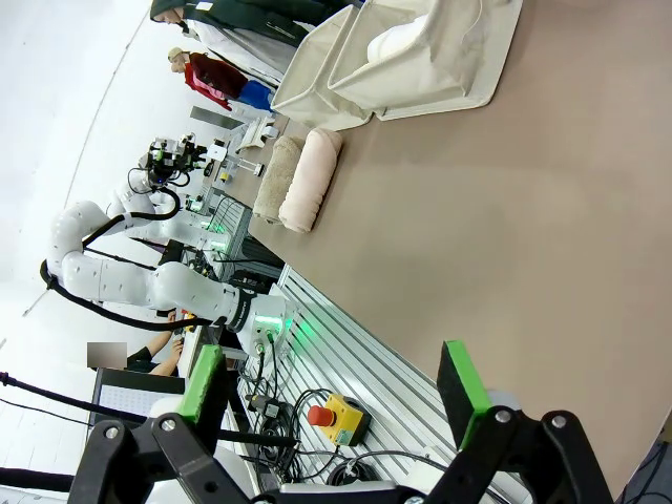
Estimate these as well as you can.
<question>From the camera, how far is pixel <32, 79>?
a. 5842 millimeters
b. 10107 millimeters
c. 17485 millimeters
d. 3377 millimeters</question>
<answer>d.</answer>
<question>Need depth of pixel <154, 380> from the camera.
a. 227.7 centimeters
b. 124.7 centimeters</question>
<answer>b.</answer>
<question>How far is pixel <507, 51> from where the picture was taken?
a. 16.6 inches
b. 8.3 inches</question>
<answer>a.</answer>
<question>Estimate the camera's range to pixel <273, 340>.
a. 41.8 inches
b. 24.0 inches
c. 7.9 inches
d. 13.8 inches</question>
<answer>a.</answer>
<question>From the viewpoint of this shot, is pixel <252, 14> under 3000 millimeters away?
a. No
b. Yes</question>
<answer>b.</answer>
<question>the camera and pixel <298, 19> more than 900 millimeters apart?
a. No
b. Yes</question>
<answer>b.</answer>
